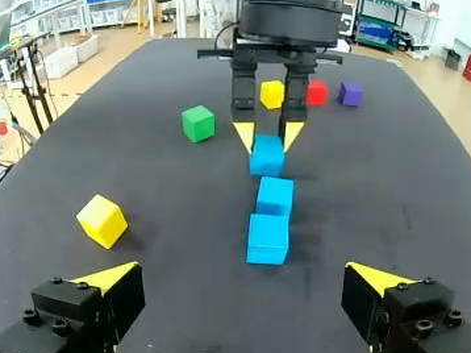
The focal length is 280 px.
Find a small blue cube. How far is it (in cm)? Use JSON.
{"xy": [266, 231], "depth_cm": 21.1}
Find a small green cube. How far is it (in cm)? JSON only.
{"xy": [199, 120], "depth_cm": 31.9}
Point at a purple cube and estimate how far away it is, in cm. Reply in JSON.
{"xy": [351, 94], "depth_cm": 42.0}
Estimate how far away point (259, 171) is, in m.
0.287
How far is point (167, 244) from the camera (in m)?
0.228
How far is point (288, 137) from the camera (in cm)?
28.0
